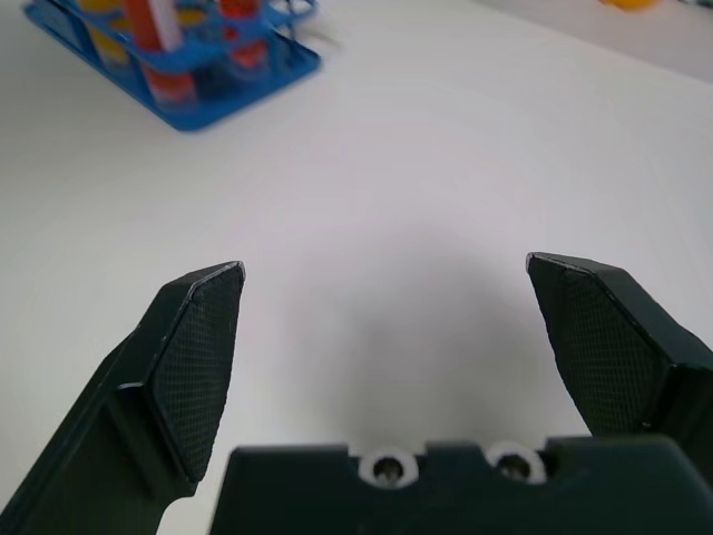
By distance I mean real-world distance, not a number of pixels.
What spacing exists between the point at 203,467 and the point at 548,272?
77 mm

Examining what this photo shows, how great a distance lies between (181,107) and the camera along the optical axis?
0.279 metres

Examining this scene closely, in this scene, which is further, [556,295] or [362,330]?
[362,330]

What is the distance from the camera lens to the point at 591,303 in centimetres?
7.7

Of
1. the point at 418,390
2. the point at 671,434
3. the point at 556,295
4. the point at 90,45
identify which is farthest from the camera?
the point at 90,45

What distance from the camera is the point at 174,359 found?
0.216ft

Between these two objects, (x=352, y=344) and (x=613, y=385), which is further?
(x=352, y=344)

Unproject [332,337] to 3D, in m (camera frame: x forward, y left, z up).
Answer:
(0.178, 0.008, -0.028)

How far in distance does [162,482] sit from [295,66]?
31.1 cm

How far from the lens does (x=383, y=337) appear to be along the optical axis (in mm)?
179

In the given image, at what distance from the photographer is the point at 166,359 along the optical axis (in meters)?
0.064

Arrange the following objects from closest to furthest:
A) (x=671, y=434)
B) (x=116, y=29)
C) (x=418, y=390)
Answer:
(x=671, y=434)
(x=418, y=390)
(x=116, y=29)

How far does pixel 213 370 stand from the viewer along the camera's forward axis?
8.1 cm

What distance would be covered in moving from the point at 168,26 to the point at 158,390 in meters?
0.260

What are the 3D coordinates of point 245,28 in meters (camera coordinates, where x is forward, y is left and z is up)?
(0.276, 0.067, 0.153)

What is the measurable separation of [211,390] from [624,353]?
0.070 m

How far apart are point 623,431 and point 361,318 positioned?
122 millimetres

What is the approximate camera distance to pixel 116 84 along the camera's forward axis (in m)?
0.308

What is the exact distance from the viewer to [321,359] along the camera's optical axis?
6.78 inches

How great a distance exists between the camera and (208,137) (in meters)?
0.277

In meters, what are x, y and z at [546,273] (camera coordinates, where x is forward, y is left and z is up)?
(0.094, -0.042, -0.001)

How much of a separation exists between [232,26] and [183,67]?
4.8 cm
